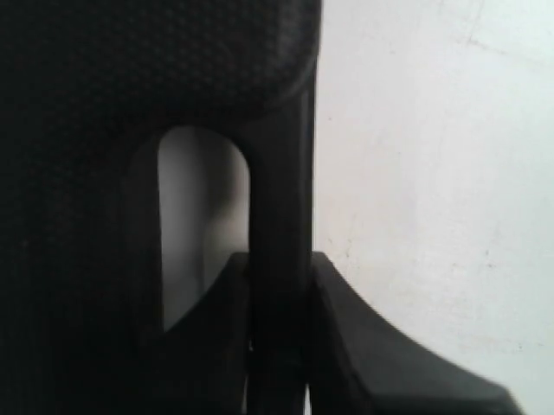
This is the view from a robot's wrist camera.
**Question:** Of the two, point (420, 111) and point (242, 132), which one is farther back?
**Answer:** point (420, 111)

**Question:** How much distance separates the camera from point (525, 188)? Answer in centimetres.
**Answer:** 12.9

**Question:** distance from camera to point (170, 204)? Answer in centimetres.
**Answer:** 12.8

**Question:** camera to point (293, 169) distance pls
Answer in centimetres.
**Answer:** 8.8

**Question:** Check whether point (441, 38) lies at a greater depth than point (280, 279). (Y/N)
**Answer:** Y

